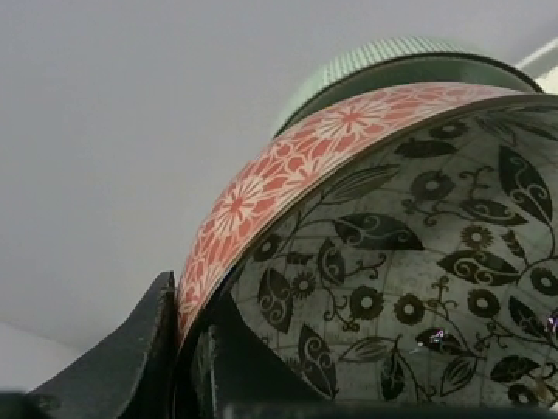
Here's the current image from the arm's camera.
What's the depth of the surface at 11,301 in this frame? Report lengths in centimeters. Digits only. 71.3
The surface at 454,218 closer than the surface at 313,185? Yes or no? No.
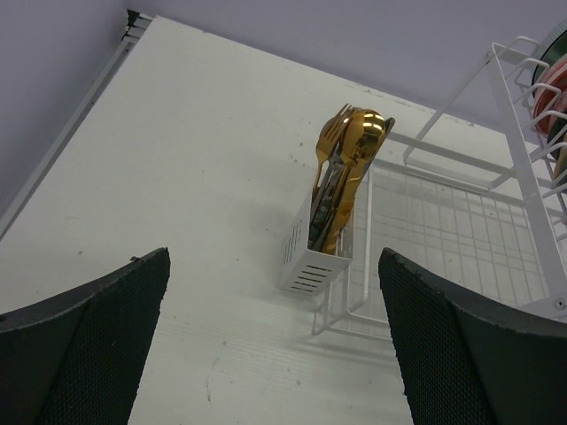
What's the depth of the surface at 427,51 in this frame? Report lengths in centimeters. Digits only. 61.9
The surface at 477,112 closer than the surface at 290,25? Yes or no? No.
